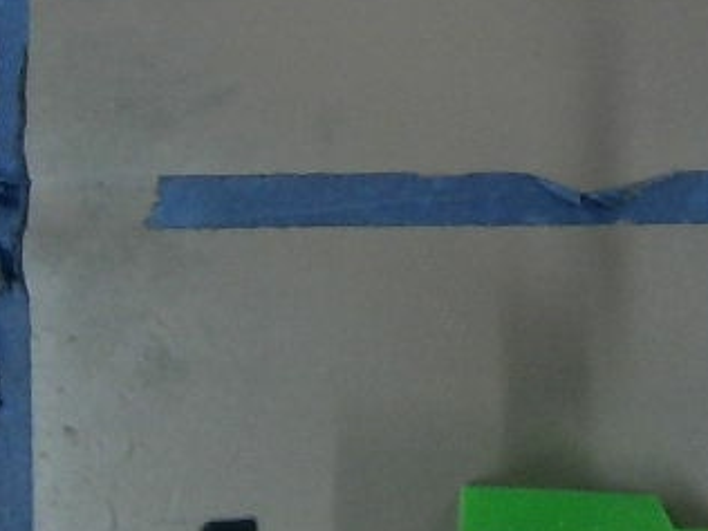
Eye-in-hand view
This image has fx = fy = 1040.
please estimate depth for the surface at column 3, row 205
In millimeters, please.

It's 209 millimeters away.

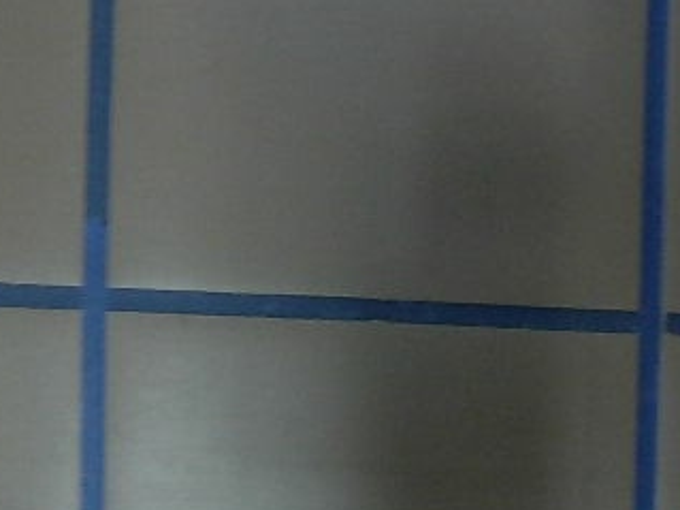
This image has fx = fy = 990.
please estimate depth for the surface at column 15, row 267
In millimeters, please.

It's 435 millimeters away.

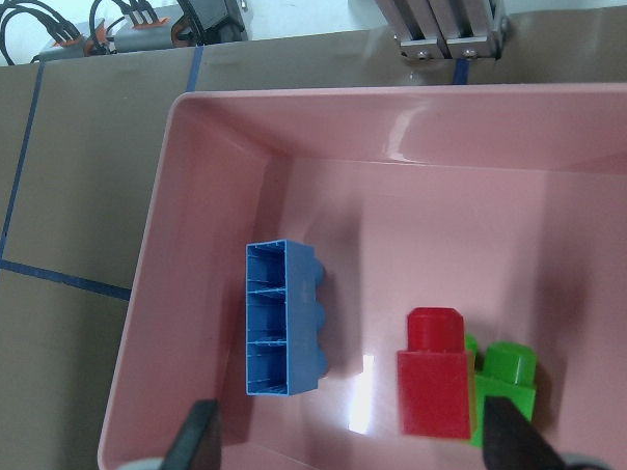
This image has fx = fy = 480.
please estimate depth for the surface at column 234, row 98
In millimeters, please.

It's 289 millimeters away.

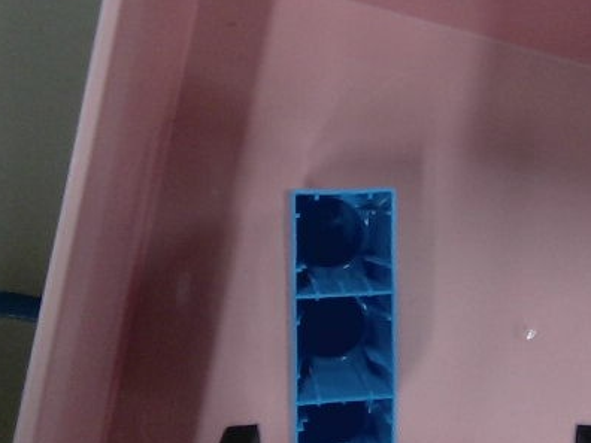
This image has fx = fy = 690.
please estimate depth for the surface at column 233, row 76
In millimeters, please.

It's 259 millimeters away.

